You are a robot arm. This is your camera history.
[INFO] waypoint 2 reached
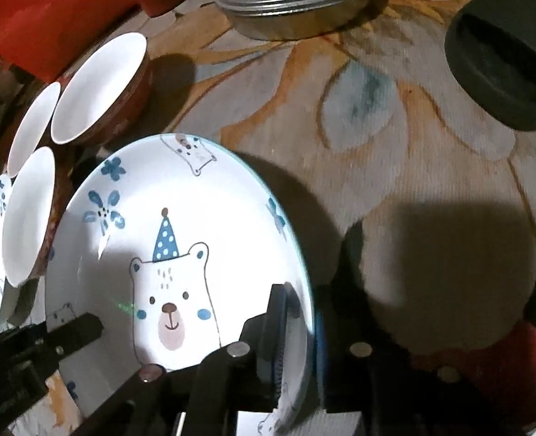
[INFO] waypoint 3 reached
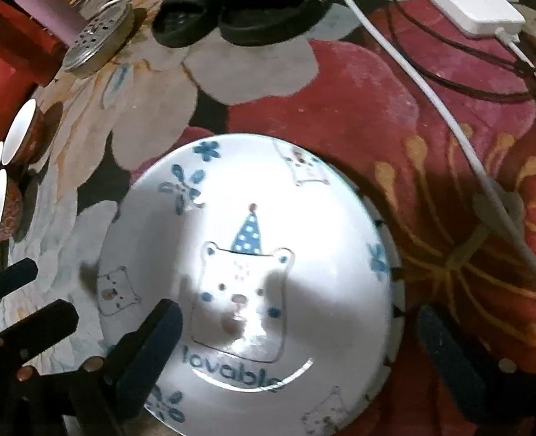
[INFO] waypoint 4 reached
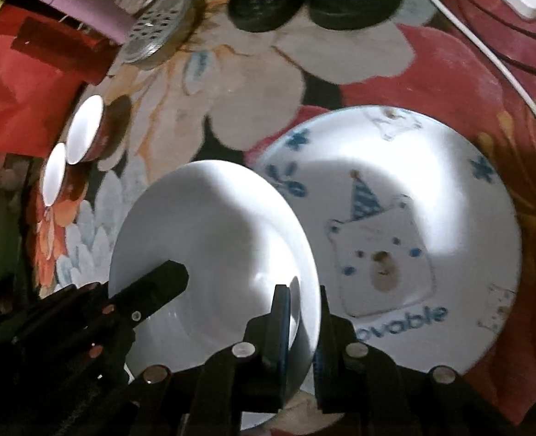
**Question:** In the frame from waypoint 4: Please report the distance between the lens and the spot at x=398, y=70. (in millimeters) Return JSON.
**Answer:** {"value_mm": 207}

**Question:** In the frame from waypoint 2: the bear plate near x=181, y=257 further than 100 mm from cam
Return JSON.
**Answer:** {"value": true}

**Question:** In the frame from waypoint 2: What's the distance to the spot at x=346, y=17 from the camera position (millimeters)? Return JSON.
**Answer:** {"value_mm": 168}

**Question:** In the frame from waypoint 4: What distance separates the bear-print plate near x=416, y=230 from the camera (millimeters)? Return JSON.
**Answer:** {"value_mm": 164}

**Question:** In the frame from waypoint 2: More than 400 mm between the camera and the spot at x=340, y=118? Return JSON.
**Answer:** {"value": false}

